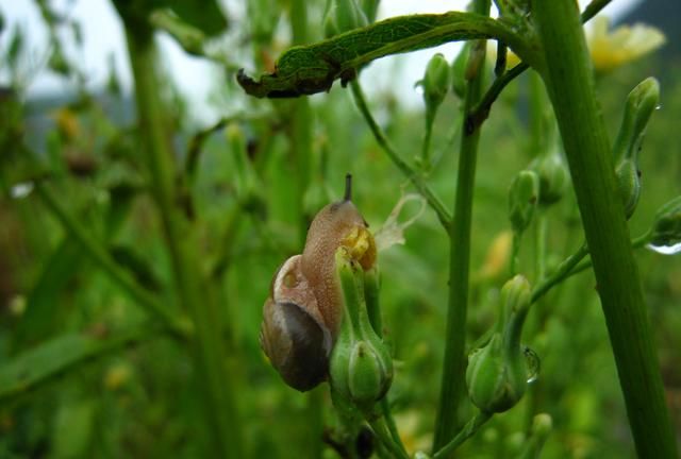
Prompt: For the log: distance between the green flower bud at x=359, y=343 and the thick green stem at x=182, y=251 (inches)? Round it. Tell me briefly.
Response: It comes to 3 inches.

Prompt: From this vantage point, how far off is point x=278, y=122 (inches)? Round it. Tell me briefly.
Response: I'd estimate 6 inches.

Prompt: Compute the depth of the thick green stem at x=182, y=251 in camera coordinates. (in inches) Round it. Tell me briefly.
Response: Roughly 6 inches from the viewpoint.

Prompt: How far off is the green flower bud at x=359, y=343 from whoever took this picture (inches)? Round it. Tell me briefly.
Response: 3 inches, roughly.

